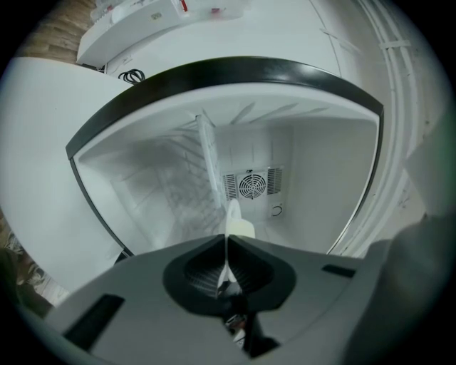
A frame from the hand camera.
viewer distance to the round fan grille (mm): 309
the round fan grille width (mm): 77
